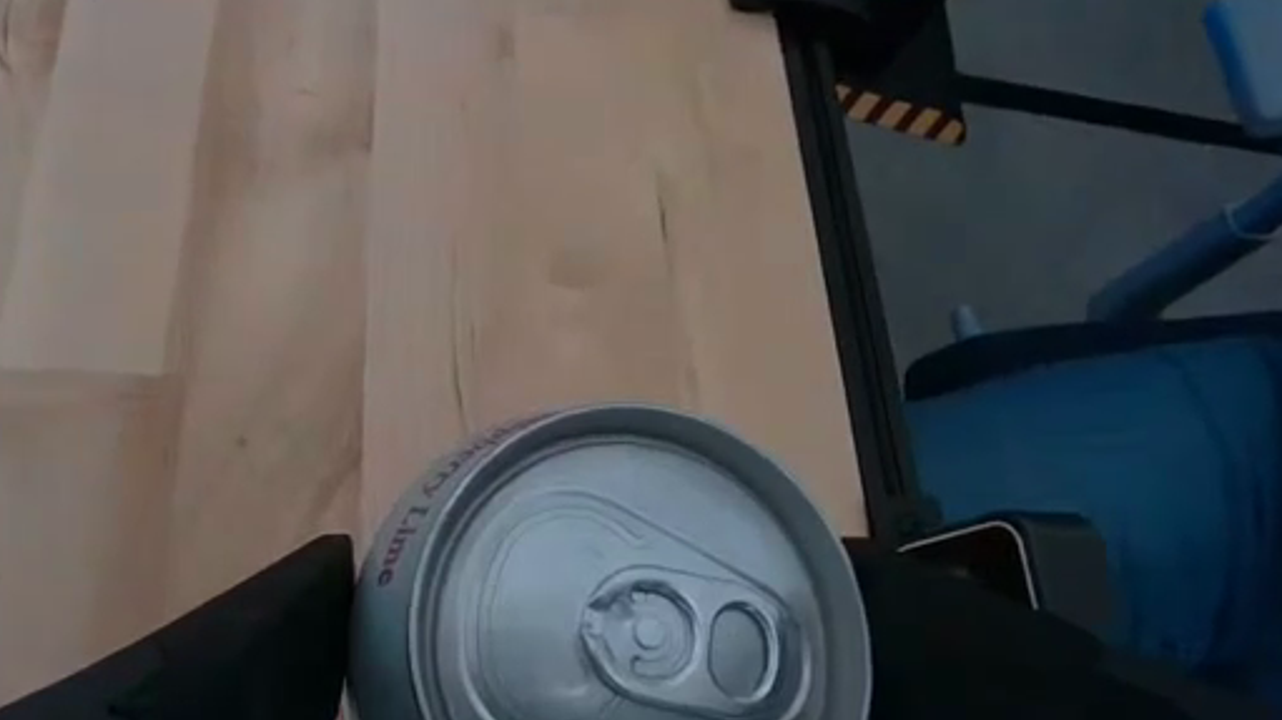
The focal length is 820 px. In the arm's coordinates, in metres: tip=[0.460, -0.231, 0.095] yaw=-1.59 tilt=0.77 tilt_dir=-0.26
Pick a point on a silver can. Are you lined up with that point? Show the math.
Silver can: pixel (610, 643)
Where the gripper would land if it went straight down: (604, 583)
Offset right in the image ~ -0.004 m
Offset up in the image ~ -0.011 m
Image right, in the arm's axes = (cos(yaw), sin(yaw)) = (cos(-1.59), sin(-1.59)) = (-0.019, -1.000)
Image up, in the arm's axes = (-sin(yaw), cos(yaw)) = (1.000, -0.019)
Move = offset right * image right + offset up * image up = -0.004 * (-0.019, -1.000) + (-0.011) * (1.000, -0.019) = (-0.011, 0.004) m
New position = tip + move = (0.460, -0.231) + (-0.011, 0.004) = (0.449, -0.227) m
Length of the move = sqrt((-0.011)**2 + 0.004**2) = 0.012 m
Lined up (within 0.02 m)? 0.012 < 0.02, so yes
